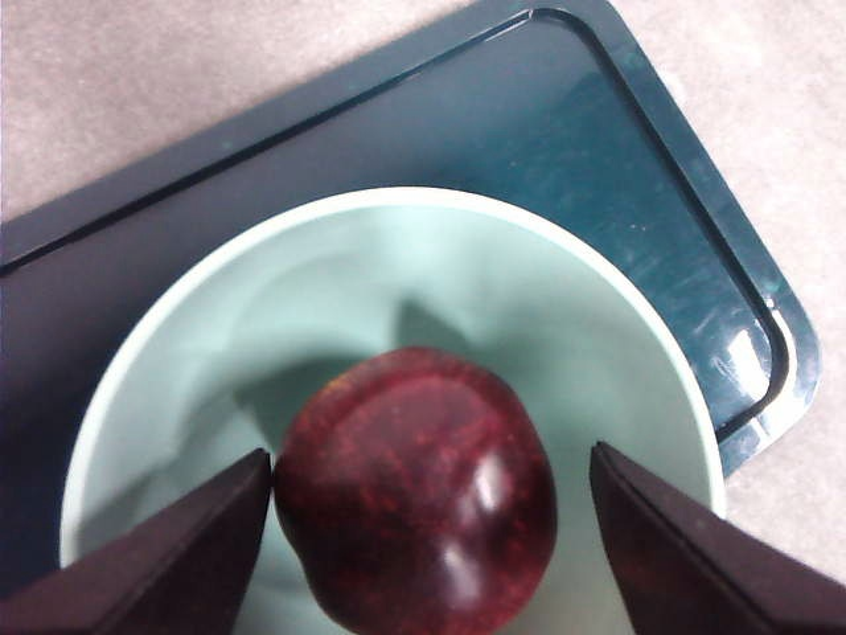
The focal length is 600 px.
From the viewpoint of this photo, the red apple at (415, 490) is 4 inches away.
The distance from the fingertips to the bowl at (353, 277) is 2 inches.
